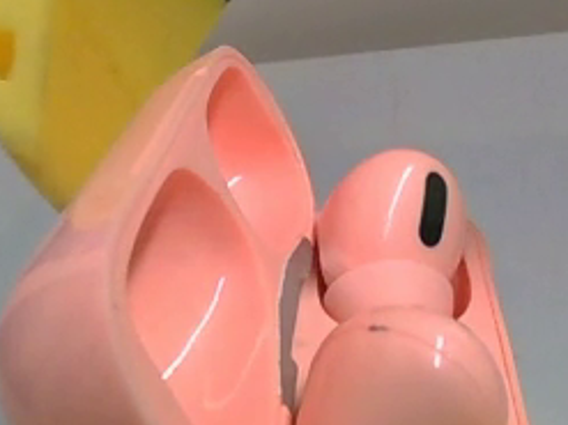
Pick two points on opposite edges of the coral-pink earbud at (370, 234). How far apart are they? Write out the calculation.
Actual size: about 1.5 cm
Opposite edges: (317, 238), (466, 229)
Size in the image = sqrt((466 - 317)^2 + (238 - 229)^2) = 149 px
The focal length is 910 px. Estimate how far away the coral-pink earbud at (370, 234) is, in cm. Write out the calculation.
Depth = focal length * actual size / size in the image = 910 * 1.5 / 149 = 9.2 cm
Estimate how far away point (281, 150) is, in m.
0.097
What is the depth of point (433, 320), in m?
0.063
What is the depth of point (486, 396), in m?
0.061
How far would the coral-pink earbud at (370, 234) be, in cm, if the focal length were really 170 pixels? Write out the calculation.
Depth = focal length * actual size / size in the image = 170 * 1.5 / 149 = 1.7 cm
